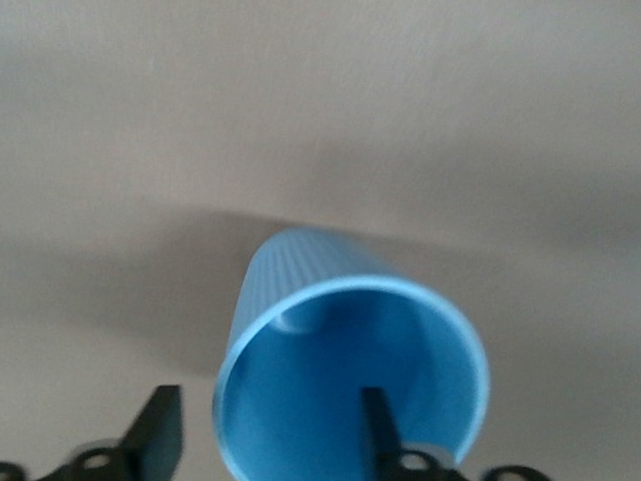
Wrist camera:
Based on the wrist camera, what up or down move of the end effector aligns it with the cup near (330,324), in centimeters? up by 1.2
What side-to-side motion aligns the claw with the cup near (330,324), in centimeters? right by 2.3
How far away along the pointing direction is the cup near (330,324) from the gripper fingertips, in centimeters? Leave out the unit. 8.8
